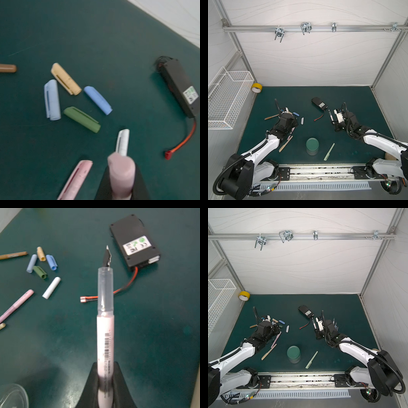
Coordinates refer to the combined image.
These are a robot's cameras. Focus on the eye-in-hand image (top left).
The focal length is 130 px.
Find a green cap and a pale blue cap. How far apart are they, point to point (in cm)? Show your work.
Green cap: pixel (82, 119), depth ≈ 19.7 cm
Pale blue cap: pixel (52, 99), depth ≈ 18.8 cm
Gap in the image plane ≈ 5.0 cm
Depth gap = 19.7 − 18.8 = 0.9 cm
Straight-line distance = √(gap in the image plane² + depth gap²) = √(5.0² + 0.9²) = 5.1 cm
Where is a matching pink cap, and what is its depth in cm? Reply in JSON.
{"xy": [121, 175], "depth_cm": 7.1}
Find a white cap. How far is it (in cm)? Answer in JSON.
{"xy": [123, 142], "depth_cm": 21.4}
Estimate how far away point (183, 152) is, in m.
0.278
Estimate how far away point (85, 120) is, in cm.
19.8
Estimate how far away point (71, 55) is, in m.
0.241
